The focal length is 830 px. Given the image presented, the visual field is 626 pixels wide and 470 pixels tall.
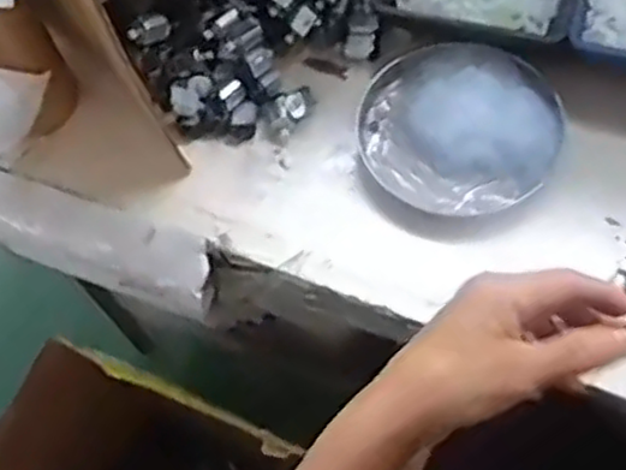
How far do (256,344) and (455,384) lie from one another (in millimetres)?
865

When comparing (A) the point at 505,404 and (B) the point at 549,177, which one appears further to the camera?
(B) the point at 549,177

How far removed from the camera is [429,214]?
1.877ft

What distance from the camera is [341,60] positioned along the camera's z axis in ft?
2.121

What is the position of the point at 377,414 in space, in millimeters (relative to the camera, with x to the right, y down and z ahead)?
(28, 78, 361)

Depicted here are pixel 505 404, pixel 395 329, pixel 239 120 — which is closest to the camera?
pixel 505 404

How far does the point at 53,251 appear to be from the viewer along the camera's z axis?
2.089ft

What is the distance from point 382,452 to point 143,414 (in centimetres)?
75.3

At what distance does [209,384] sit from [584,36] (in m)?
0.827

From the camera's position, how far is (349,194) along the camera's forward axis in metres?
0.592

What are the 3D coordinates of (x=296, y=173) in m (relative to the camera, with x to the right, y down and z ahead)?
(-0.012, -0.044, 0.605)

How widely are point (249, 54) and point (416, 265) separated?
0.196m

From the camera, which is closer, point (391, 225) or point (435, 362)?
point (435, 362)

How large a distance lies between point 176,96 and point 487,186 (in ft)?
0.769

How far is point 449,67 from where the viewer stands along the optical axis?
60.9 cm

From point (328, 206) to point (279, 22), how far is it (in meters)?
0.151

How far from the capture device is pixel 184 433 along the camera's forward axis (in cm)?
107.9

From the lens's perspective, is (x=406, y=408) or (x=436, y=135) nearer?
(x=406, y=408)

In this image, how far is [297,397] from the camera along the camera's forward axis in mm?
1198

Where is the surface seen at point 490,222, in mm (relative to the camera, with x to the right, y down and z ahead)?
(123, -8, 572)

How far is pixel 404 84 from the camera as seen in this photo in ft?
2.054

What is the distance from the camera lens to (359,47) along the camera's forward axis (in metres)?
0.639

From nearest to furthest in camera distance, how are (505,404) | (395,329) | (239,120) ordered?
1. (505,404)
2. (395,329)
3. (239,120)
